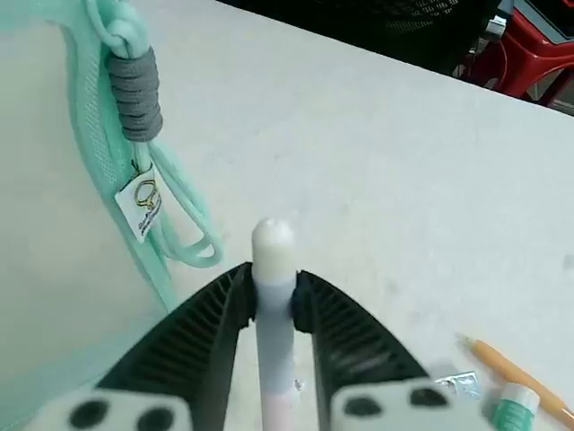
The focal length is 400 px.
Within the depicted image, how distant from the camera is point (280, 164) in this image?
12.68 inches

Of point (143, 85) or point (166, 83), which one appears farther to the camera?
point (166, 83)

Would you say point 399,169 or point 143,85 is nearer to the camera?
point 143,85

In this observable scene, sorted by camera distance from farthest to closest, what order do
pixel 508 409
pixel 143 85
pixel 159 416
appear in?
pixel 508 409 → pixel 143 85 → pixel 159 416

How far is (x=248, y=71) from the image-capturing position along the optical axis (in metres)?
0.36

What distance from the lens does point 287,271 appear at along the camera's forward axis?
0.413 ft

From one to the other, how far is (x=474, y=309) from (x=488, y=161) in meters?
0.14

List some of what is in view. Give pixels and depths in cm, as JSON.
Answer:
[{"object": "grey wrap", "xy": [137, 85], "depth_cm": 13.3}, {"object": "white pen", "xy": [271, 252], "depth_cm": 12.3}]

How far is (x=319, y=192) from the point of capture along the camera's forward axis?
316mm

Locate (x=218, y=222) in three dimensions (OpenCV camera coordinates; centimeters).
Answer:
(-5.7, 0.5, 29.1)

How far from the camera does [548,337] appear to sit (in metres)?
0.29

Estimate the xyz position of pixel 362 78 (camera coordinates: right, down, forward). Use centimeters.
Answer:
(6.1, -12.8, 37.8)

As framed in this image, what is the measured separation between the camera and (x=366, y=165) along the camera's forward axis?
1.096ft

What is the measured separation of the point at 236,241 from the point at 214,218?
0.02 m

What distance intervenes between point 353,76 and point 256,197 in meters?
0.16

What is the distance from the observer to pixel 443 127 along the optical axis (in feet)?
1.20

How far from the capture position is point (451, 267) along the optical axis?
30.3cm

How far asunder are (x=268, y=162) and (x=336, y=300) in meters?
0.22
